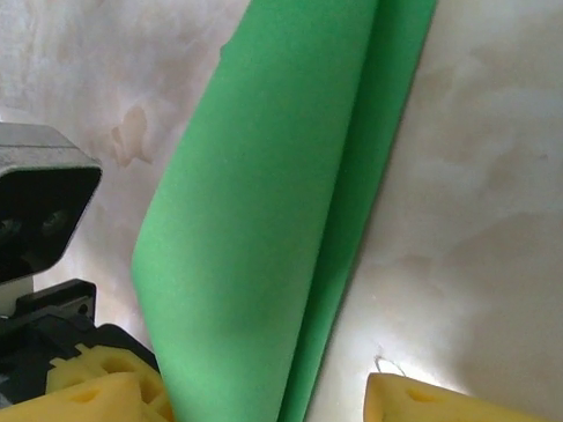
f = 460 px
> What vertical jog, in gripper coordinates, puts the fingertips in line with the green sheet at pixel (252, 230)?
up by 1.1 inches
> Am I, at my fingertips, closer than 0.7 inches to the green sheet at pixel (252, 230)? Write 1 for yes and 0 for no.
0
